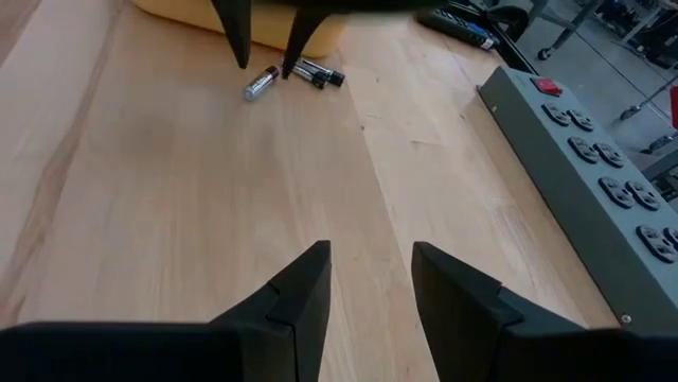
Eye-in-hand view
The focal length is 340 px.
Prompt: you're the gripper. is the small ribbed battery at column 267, row 77 less than 40 cm from your fingertips?
Options: Yes | No
Response: Yes

Prompt: Under 50 cm from my fingertips to the yellow bin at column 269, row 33?
Options: Yes | No
Response: Yes

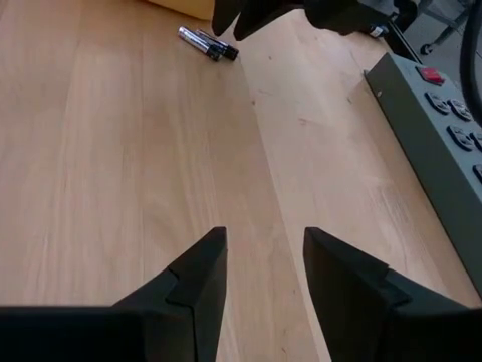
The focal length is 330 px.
Prompt: you're the gripper. is the small ribbed battery at column 207, row 48 less than 10 cm from your fingertips?
Options: No | Yes
Response: No

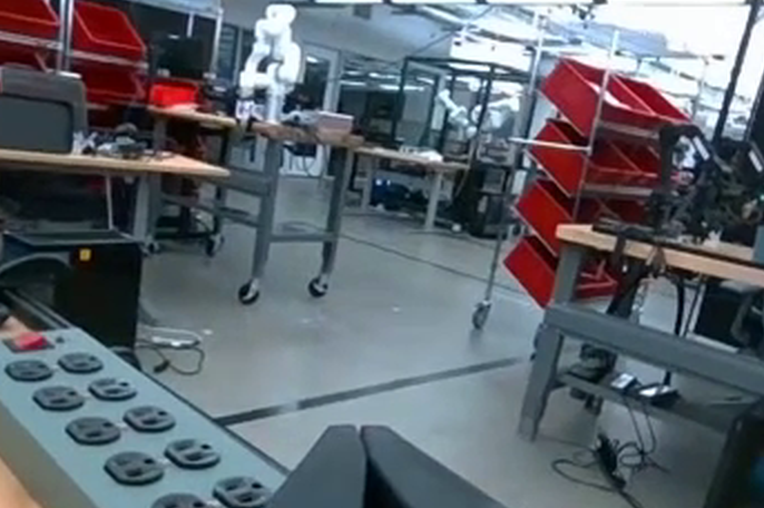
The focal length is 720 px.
Prompt: you're the gripper. is the grey power strip less than 60 cm from your fingertips?
Options: Yes | No
Response: Yes

